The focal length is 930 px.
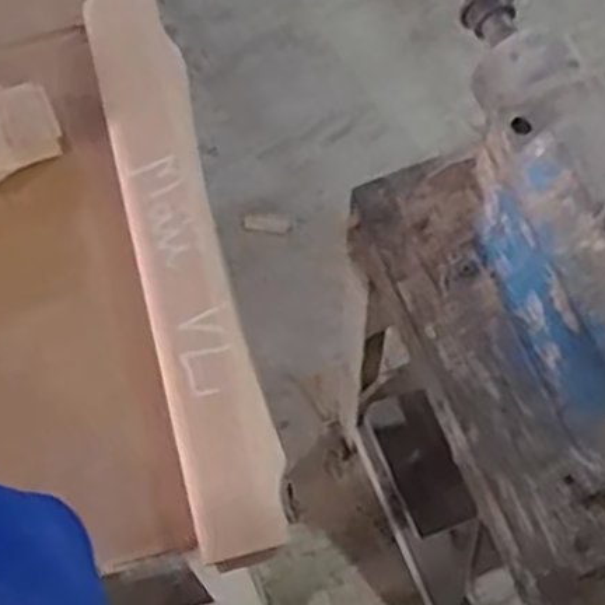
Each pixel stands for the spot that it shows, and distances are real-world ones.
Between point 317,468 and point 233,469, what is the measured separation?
83.5 centimetres

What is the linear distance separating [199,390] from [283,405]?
0.900 m

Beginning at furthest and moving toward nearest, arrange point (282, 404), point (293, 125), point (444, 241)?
1. point (293, 125)
2. point (282, 404)
3. point (444, 241)

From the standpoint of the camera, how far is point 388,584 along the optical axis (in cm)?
141.8

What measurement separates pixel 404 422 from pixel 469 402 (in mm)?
500

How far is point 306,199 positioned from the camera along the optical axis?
172.8 cm

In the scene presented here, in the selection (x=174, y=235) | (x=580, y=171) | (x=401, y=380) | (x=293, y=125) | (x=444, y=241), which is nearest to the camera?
(x=580, y=171)

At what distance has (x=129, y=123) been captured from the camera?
767 millimetres

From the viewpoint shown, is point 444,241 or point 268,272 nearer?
point 444,241

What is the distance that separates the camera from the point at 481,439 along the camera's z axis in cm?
75.4

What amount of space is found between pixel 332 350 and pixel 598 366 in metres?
0.937

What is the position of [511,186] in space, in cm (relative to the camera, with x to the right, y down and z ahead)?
(15.3, -8.4, 68.0)

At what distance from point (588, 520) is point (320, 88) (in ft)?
4.071

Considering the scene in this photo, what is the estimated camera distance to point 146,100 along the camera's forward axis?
0.773 metres

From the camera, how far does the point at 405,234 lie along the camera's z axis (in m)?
0.812

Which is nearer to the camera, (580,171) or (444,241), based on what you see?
(580,171)

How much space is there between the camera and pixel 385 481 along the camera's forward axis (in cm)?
128.2

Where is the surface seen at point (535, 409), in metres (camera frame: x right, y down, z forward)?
(0.190, 0.087, 0.743)

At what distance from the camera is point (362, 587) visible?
142.5 centimetres

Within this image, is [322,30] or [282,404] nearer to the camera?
[282,404]

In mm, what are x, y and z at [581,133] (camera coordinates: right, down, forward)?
(197, -118, 655)

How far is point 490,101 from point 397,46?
3.598 feet

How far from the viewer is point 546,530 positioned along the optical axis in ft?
2.318
